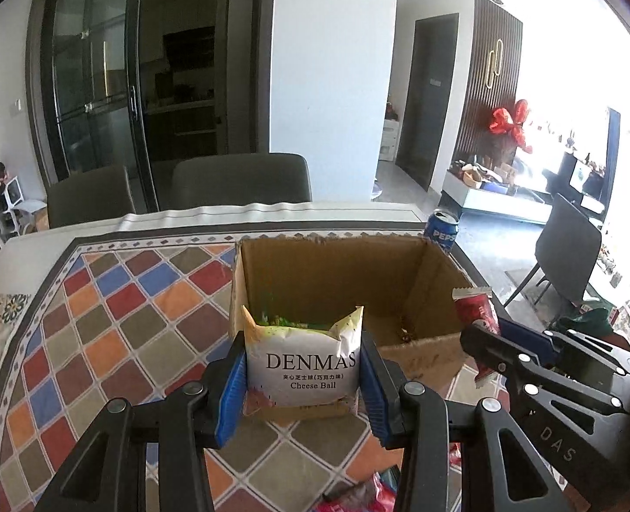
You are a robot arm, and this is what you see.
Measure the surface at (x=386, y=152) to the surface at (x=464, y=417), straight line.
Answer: 367.5 cm.
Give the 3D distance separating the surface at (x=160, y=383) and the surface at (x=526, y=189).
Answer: 343.5 cm.
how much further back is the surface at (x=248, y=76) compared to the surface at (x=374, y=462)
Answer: 90.0 cm.
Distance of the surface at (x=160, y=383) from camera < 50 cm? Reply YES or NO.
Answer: YES.
